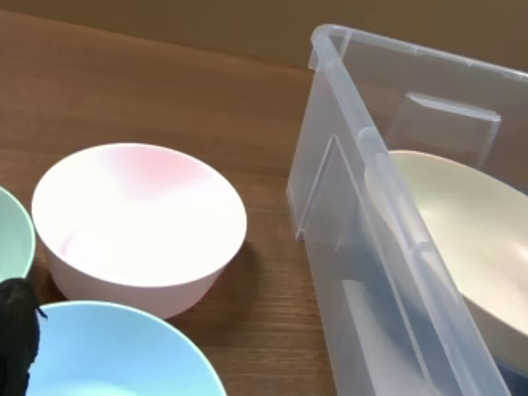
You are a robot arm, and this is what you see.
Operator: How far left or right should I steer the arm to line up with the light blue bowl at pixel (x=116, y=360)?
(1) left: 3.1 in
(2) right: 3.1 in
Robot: 1
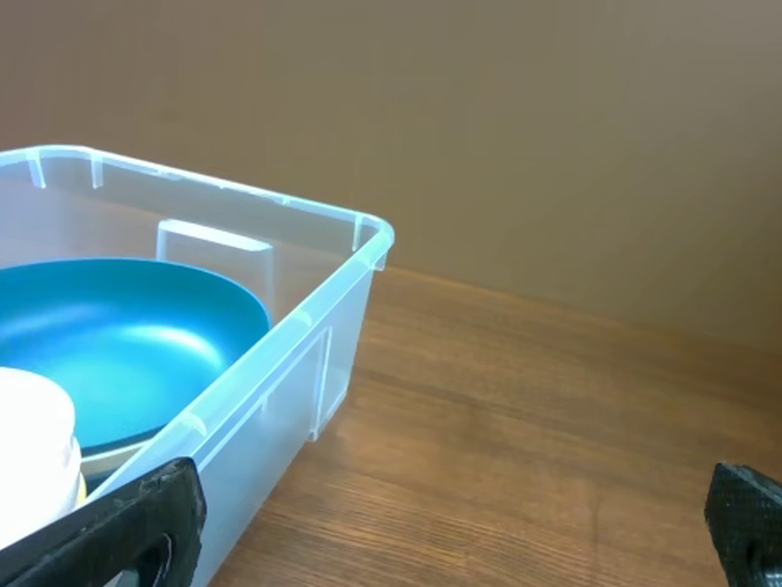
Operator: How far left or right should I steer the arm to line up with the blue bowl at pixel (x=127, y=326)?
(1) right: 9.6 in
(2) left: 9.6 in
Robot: 2
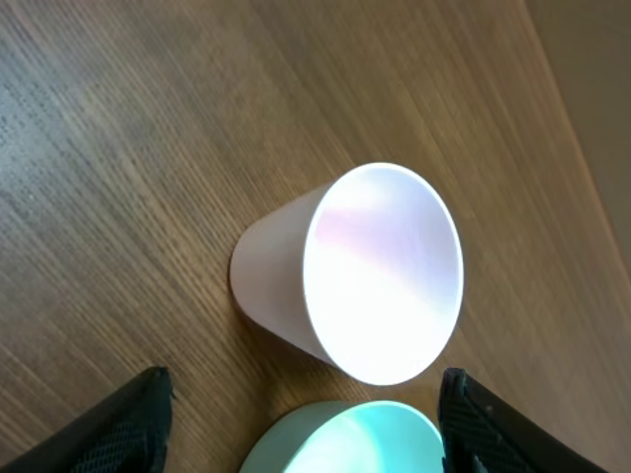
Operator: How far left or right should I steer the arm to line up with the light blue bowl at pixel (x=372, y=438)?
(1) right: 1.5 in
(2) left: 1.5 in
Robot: 1
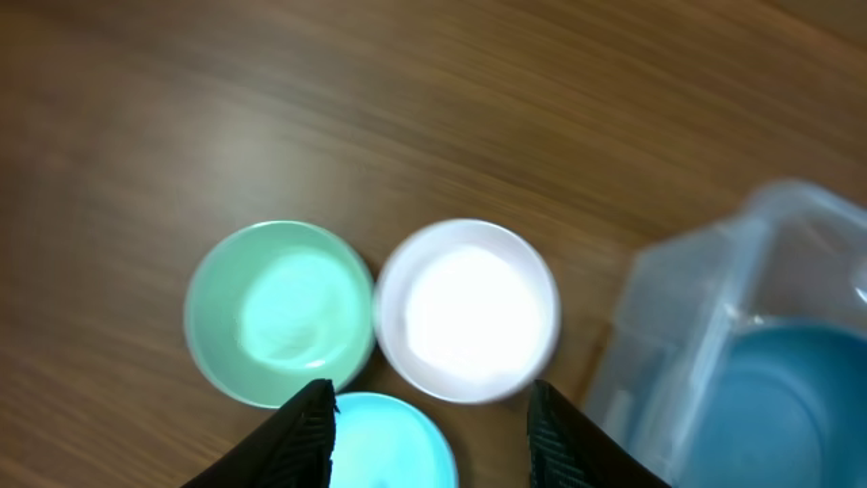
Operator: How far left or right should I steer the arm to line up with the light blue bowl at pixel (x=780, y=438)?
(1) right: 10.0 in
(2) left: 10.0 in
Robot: 1
